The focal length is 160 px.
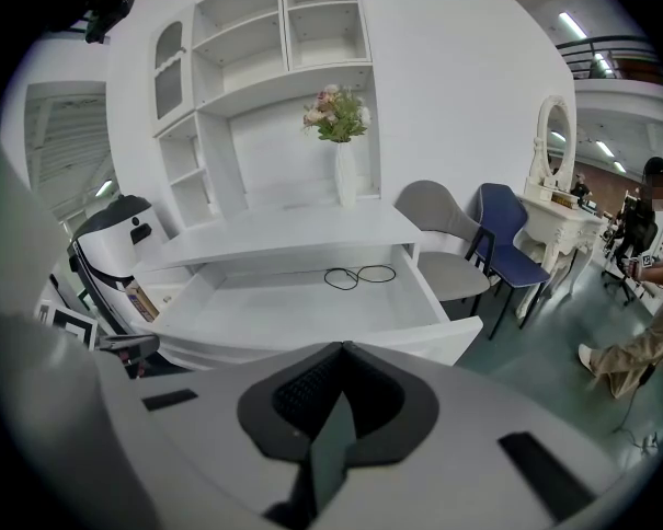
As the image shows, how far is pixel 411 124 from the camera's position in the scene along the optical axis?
23.92 inches

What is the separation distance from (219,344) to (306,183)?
2.638ft

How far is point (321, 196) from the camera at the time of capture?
0.760 m

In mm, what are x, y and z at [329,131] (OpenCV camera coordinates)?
(-11, -398, 418)

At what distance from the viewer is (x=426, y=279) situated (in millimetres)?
652

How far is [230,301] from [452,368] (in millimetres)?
474

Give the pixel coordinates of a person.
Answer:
(656, 279)

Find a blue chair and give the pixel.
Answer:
(503, 241)

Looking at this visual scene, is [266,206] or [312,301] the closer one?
[312,301]

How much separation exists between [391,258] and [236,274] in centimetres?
47.5

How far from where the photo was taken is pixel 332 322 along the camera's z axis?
318 millimetres

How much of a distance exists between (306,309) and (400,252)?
248mm

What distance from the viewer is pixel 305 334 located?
30.0 cm

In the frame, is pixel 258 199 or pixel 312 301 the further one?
pixel 258 199

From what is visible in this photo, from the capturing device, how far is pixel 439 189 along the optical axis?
729 millimetres

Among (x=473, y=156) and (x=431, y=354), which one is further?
(x=473, y=156)

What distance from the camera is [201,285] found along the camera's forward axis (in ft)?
1.292

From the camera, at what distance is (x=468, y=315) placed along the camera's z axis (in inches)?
34.76

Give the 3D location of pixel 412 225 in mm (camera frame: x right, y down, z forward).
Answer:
(189, -94, 357)
